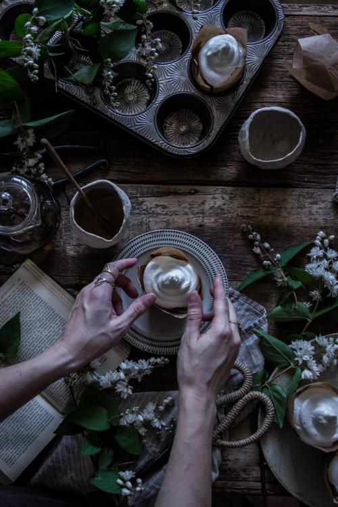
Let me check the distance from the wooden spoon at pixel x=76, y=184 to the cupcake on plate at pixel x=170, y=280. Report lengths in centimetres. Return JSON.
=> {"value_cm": 15.0}
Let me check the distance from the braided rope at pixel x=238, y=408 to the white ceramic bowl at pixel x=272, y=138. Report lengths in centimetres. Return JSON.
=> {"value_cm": 33.8}
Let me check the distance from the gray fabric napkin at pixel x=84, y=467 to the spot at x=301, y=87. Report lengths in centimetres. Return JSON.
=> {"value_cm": 54.9}
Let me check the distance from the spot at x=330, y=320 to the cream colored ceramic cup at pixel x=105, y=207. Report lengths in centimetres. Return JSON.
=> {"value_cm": 31.6}
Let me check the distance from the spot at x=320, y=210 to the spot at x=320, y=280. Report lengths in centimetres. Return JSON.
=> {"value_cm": 9.9}
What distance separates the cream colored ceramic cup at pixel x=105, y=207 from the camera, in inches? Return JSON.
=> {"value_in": 27.5}
